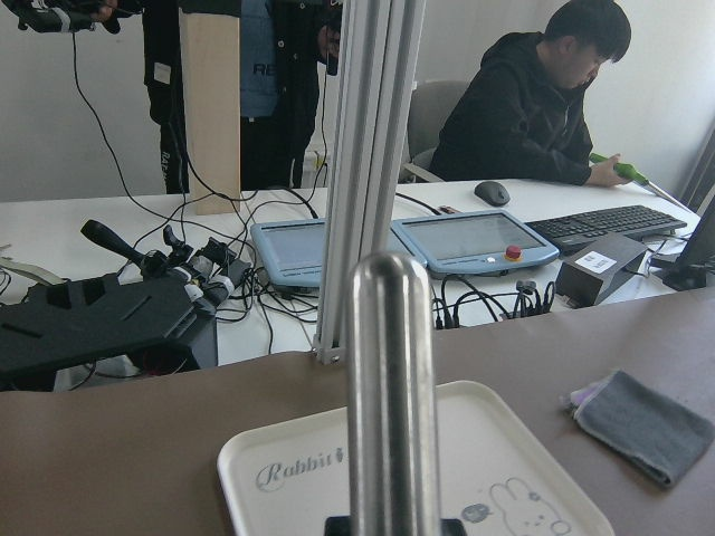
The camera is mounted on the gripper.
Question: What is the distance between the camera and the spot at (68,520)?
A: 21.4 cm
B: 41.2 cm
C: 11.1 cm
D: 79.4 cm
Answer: B

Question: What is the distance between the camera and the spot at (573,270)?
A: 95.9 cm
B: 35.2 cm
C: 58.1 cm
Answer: A

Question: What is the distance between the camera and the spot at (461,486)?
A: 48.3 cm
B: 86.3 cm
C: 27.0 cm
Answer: A

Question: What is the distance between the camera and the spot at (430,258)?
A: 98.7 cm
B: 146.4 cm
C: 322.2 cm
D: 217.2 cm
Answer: A

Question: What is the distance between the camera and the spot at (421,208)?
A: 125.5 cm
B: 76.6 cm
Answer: A

